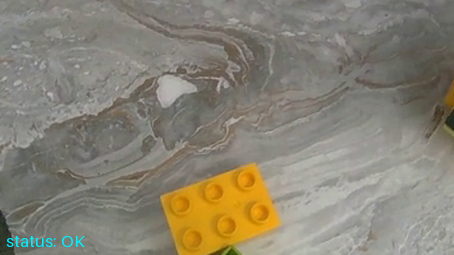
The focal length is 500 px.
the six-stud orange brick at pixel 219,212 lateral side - Left
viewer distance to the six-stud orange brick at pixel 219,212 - 228 mm
